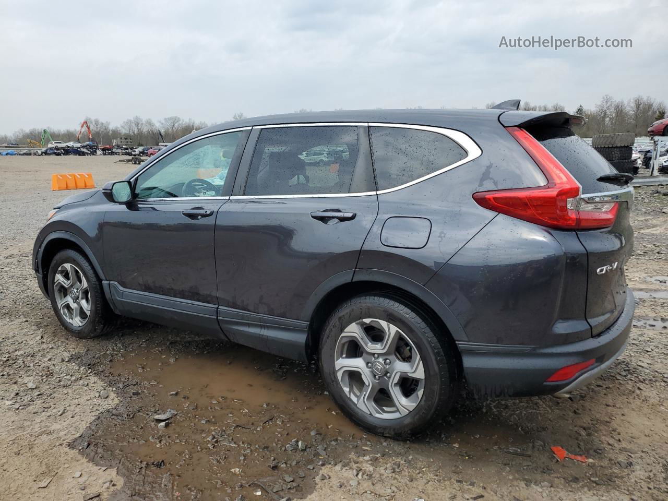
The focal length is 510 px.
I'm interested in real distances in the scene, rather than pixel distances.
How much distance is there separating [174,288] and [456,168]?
2.16 m

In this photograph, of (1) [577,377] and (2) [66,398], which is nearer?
(1) [577,377]

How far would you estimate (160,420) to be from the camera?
3111 mm

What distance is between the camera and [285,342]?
10.3ft

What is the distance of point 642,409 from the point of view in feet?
10.4

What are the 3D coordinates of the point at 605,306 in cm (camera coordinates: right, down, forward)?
(137, 28, 257)

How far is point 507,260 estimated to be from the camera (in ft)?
7.78

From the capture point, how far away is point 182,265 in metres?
3.57

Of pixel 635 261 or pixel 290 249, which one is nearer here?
pixel 290 249

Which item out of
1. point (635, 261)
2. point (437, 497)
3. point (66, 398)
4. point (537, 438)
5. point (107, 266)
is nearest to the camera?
point (437, 497)

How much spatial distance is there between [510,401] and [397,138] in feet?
6.03

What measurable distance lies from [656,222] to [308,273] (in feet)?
30.5

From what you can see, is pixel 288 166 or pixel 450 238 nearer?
pixel 450 238

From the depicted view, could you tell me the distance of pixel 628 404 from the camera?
3230 mm

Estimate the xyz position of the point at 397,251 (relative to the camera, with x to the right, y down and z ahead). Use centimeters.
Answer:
(33, 0, 263)

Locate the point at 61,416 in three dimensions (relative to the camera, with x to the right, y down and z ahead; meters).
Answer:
(-1.69, 1.03, 3.17)

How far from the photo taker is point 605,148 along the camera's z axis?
1310 centimetres

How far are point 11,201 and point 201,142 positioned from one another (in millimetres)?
15554

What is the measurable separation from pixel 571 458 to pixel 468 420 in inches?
23.4

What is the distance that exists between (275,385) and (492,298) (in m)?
1.80

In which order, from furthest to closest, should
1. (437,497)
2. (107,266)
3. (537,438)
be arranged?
(107,266)
(537,438)
(437,497)

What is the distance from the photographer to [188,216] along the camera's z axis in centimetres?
353

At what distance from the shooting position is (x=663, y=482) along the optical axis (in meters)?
2.47
